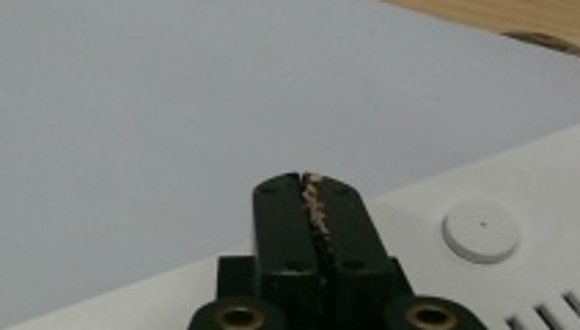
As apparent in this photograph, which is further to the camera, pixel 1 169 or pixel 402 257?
pixel 1 169

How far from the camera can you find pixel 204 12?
228 mm

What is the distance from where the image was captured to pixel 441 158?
18.1 cm

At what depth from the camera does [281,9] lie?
22.9 cm

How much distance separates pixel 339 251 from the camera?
8.1cm

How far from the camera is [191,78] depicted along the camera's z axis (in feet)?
0.669

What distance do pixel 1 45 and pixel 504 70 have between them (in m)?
0.177

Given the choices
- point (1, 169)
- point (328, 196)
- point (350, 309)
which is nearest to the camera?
point (350, 309)

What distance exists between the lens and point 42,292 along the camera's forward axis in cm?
14.7

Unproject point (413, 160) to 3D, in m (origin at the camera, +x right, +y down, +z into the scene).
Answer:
(0.036, -0.001, 0.180)

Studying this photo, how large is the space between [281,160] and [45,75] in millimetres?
91

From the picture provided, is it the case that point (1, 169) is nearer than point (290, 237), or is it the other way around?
point (290, 237)

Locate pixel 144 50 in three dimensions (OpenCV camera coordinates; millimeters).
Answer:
(-52, -40, 213)

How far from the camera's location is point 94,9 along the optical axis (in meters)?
0.230

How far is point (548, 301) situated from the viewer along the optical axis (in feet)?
0.366

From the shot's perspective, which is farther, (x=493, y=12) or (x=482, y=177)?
(x=493, y=12)

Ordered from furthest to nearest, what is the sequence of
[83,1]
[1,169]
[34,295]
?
[83,1], [1,169], [34,295]

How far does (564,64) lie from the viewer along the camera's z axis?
0.207m

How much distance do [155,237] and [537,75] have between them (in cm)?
13.5

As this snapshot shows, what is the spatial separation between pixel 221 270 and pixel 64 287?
0.253 ft

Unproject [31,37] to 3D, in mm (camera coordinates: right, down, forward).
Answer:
(-96, -47, 219)

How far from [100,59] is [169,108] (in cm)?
3.8

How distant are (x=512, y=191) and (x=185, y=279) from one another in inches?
2.79
